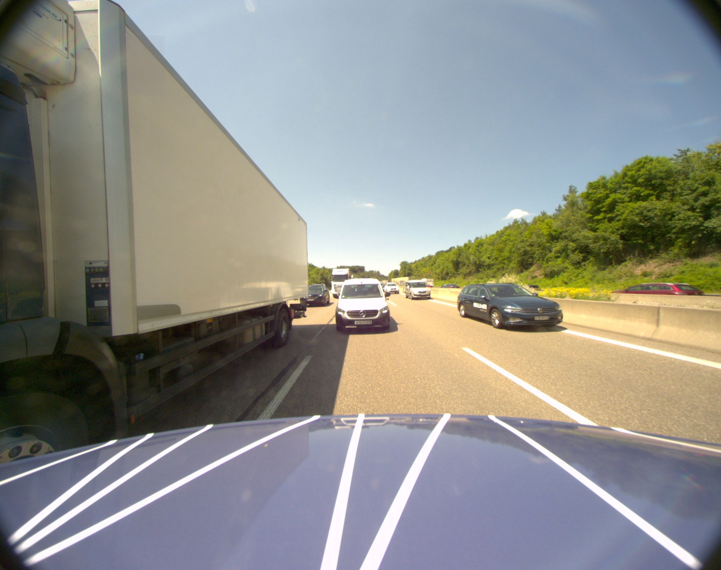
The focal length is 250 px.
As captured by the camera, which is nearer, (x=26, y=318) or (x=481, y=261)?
(x=26, y=318)

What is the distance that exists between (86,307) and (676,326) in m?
9.73

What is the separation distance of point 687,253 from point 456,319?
3782 cm

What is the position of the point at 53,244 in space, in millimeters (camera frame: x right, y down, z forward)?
(-2431, -341, 1995)

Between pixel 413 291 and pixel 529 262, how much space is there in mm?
47117

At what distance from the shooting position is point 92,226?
204 centimetres

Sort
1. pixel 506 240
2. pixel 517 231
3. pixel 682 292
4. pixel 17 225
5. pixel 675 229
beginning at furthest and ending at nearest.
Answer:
1. pixel 506 240
2. pixel 517 231
3. pixel 675 229
4. pixel 682 292
5. pixel 17 225

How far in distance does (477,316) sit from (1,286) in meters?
10.3

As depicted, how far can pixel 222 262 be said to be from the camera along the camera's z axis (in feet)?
11.9

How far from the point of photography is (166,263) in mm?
2610

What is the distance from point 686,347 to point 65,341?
381 inches

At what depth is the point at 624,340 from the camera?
6448 mm

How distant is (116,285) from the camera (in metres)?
2.08

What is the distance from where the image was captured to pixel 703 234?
2818cm

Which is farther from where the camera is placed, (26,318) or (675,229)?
(675,229)

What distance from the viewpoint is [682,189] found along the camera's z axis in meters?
29.0

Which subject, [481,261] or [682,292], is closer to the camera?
[682,292]

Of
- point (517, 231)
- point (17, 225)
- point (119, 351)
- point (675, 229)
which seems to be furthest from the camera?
point (517, 231)

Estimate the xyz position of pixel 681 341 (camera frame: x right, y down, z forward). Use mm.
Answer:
(6799, 1132, 5392)

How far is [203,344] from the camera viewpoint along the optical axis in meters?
3.43

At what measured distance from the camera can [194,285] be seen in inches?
119

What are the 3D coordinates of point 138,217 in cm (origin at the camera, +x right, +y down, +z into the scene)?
(-203, -64, 230)

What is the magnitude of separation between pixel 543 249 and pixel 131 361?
58730 mm
